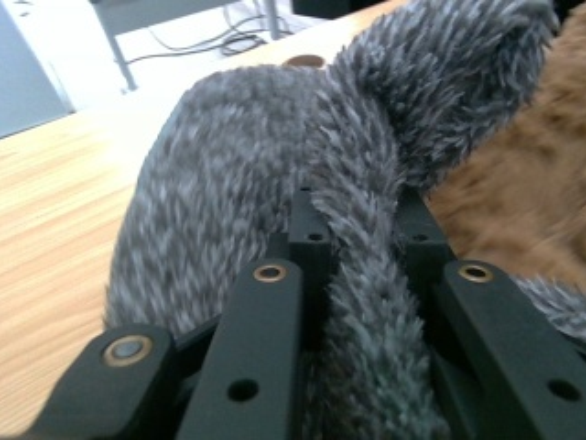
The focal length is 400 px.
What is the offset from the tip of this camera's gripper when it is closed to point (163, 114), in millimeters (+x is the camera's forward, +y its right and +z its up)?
(317, -146, 105)

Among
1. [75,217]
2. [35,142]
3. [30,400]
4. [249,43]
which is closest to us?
[30,400]

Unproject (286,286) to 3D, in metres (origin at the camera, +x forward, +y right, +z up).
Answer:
(0.071, -0.001, -0.012)

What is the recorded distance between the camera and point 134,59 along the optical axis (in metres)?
2.106

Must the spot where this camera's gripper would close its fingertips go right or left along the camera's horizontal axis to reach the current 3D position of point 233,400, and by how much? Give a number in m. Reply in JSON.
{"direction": "left", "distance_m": 0.021}

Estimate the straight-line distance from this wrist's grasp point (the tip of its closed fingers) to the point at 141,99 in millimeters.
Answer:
409

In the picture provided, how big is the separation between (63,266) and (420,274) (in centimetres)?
27.9

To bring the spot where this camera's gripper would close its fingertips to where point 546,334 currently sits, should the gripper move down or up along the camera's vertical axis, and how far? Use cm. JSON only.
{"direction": "down", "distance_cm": 2.1}

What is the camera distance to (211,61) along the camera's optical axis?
203.3cm

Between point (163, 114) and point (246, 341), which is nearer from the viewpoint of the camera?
point (246, 341)

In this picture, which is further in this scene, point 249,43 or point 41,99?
point 249,43

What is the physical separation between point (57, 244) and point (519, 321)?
321 millimetres

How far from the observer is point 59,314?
25.9 centimetres

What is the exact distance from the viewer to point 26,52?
1.526 metres

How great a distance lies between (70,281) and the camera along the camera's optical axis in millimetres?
277

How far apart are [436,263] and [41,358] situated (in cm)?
24.6

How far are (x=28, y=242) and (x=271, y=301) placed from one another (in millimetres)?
309

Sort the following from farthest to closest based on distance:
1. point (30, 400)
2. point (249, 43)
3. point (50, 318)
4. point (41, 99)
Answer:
point (249, 43) → point (41, 99) → point (50, 318) → point (30, 400)

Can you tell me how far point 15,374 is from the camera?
9.20 inches

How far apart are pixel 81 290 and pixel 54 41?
2.111 m

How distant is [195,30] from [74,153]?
2.136 meters

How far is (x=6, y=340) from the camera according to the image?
0.251 metres

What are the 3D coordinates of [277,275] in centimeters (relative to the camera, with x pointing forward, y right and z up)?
(7.7, -0.3, -1.1)

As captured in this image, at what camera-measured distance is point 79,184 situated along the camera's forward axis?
35.6cm

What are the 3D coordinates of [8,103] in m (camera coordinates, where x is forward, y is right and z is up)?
(1.578, -1.064, 0.437)

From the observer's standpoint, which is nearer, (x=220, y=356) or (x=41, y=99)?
(x=220, y=356)

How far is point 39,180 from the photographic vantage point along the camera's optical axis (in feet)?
1.201
